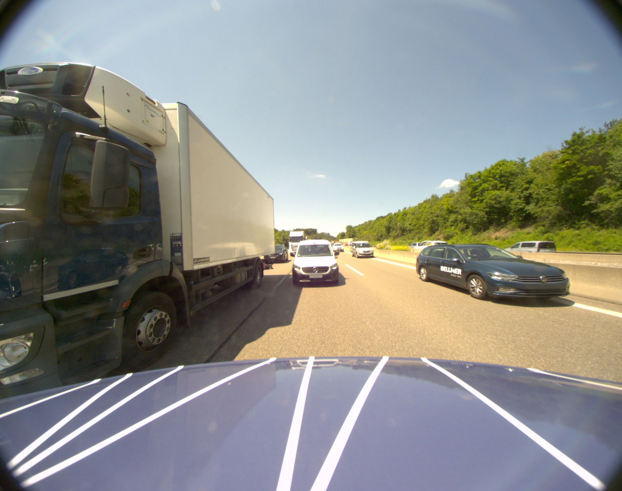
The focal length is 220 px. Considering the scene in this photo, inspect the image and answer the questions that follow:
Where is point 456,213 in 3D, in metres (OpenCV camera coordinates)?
(36.07, -8.54, 54.68)

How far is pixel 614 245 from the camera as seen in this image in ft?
75.4

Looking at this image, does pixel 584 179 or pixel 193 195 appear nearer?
pixel 193 195

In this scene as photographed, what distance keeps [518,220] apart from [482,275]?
4843cm

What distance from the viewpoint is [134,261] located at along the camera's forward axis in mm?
2727

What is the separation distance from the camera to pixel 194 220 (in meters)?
4.06

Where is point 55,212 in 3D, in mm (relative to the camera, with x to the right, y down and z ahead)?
(-3409, -468, 2898)

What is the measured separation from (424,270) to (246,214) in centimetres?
676

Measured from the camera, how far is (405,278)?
10025mm

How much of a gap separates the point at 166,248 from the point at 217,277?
168 cm

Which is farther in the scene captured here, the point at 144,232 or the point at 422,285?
the point at 422,285

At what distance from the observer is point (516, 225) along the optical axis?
4020 centimetres

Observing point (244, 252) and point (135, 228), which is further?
point (244, 252)

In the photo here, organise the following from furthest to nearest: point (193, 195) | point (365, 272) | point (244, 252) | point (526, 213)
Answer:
point (526, 213) → point (365, 272) → point (244, 252) → point (193, 195)

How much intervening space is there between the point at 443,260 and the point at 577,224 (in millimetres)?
39515

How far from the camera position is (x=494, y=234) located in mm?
43929

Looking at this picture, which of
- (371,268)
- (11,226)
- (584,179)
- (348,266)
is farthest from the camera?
(584,179)

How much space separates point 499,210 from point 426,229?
1104 inches

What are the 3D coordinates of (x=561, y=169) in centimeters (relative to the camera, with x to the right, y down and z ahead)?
(3437, -1081, 3014)

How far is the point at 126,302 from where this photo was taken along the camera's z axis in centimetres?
248

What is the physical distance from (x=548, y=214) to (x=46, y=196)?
48.8 m

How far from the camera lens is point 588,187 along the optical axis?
2876 centimetres

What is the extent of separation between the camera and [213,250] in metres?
4.53
